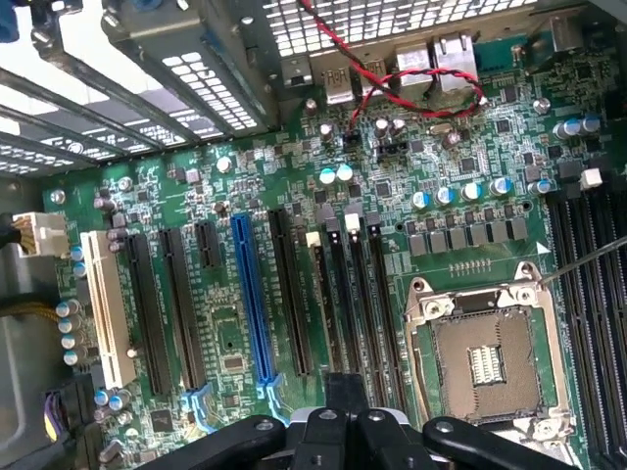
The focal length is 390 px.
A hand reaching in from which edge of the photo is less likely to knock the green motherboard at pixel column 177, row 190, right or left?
Right.
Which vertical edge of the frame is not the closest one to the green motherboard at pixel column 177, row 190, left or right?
Right.
